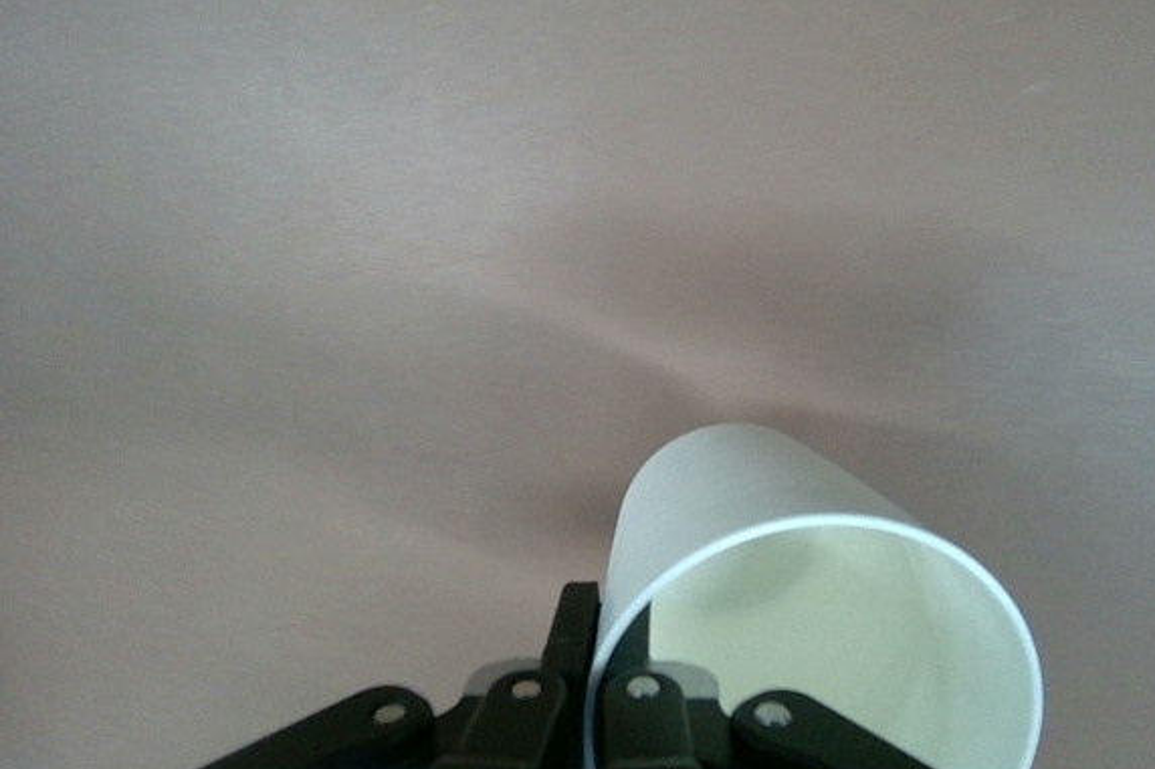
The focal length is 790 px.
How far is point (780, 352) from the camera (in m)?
0.240
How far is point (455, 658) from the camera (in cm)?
25.6
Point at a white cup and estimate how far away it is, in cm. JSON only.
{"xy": [782, 580], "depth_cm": 21.2}
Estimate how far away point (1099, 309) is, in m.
0.239
